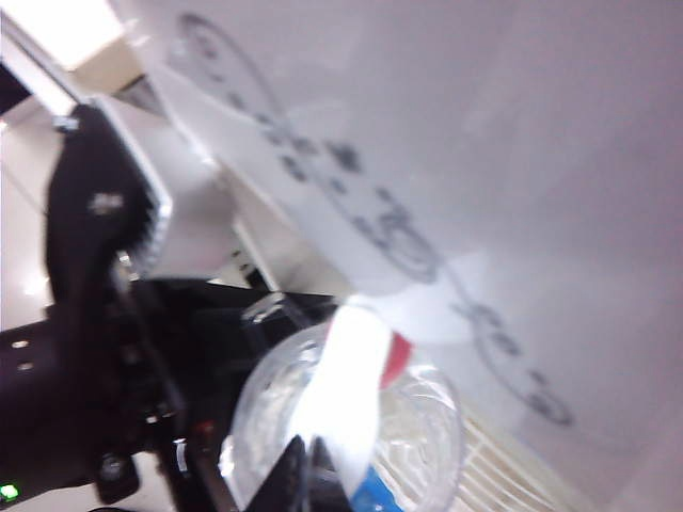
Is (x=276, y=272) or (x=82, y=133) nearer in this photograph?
(x=82, y=133)

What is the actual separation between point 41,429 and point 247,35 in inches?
5.52

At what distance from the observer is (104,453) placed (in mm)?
155

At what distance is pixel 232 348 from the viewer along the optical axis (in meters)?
0.18

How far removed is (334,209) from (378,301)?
0.089 ft

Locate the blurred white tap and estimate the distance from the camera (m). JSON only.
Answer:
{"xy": [345, 395], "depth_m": 0.108}

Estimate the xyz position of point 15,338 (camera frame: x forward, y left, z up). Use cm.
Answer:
(15.6, 10.7, -2.7)

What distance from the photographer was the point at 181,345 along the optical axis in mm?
166

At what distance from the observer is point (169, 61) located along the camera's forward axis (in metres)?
0.10

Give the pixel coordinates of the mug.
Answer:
(433, 426)

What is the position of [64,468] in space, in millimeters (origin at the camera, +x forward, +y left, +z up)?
(154, 90, -68)

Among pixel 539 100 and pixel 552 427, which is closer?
pixel 539 100

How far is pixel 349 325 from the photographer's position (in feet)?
0.38

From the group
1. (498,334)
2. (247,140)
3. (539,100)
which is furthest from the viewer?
(247,140)

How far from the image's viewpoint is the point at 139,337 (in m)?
0.16

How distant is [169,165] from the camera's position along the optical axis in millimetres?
121

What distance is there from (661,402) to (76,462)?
0.17 meters

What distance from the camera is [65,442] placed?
150mm

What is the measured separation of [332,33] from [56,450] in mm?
158
